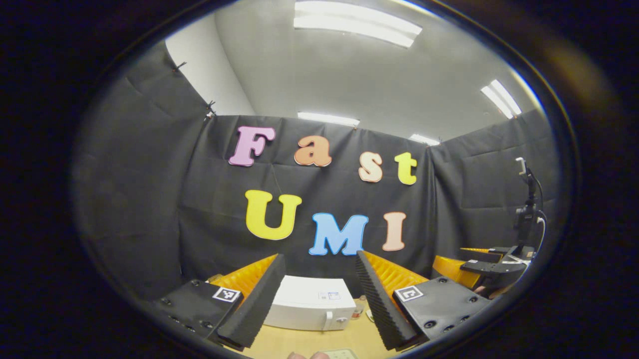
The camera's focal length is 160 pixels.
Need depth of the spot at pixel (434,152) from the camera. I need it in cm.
Roughly 115.7 cm.
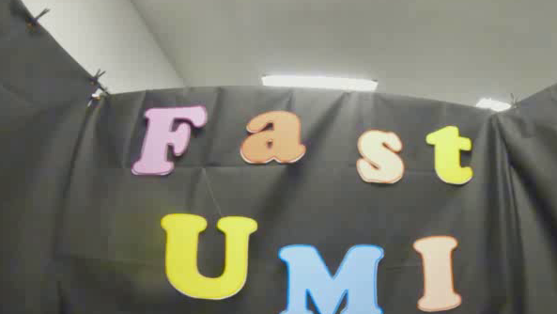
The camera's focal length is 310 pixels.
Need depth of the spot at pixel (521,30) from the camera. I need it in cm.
Roughly 185.3 cm.
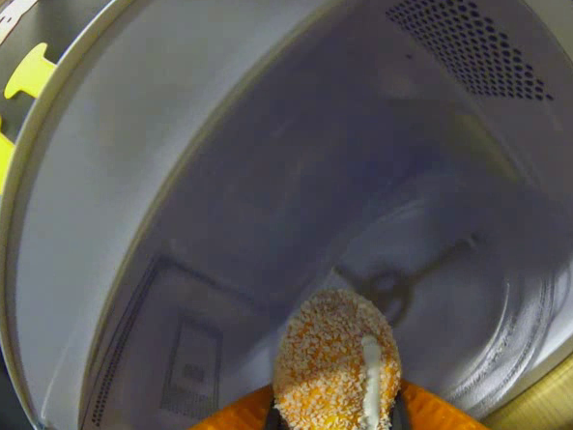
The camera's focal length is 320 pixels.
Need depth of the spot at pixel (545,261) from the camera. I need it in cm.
Roughly 12.2 cm.
